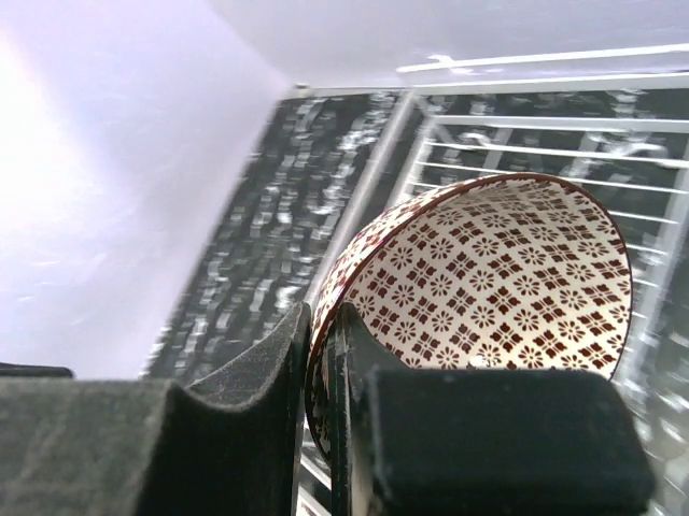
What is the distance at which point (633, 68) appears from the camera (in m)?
0.428

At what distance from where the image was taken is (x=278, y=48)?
2.404 ft

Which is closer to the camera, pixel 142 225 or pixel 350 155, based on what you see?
pixel 350 155

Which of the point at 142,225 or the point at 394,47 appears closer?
the point at 394,47

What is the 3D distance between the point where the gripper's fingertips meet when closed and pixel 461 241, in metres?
0.066

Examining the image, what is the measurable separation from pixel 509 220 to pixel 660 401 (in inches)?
10.15

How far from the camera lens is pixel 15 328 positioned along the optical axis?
2.105 ft

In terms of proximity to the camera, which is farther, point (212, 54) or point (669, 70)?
point (212, 54)

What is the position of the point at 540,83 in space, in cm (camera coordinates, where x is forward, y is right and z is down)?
(48.8, 22.7, -20.8)

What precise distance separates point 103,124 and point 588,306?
27.68 inches

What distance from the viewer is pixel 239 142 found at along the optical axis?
0.800m

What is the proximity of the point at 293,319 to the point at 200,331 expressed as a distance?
0.616 meters

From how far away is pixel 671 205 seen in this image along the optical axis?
361 millimetres

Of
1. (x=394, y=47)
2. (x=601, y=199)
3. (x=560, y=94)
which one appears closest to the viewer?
(x=601, y=199)

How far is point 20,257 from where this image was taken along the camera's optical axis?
24.41 inches

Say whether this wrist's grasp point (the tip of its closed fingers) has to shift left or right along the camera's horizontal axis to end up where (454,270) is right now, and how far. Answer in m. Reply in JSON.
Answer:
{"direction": "right", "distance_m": 0.055}

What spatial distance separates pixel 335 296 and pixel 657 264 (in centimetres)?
35.0

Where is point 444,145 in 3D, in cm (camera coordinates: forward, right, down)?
(53.6, 12.5, -14.8)

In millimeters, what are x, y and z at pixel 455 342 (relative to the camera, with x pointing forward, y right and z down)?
(189, 49, 36)

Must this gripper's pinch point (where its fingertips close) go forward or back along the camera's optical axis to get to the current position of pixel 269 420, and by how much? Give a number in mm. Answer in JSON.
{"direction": "back", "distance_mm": 85}

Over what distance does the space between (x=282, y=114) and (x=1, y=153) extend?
17.28 inches

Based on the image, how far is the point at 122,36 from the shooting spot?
623 millimetres

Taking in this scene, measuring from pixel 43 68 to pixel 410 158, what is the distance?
51.8 centimetres

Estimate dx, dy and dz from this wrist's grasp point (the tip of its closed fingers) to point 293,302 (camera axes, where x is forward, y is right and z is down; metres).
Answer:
(0.439, -0.064, 0.040)

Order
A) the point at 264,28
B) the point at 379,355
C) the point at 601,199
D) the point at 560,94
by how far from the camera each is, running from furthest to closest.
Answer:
the point at 264,28, the point at 560,94, the point at 601,199, the point at 379,355

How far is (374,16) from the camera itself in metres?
0.552

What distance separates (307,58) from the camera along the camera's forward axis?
28.21 inches
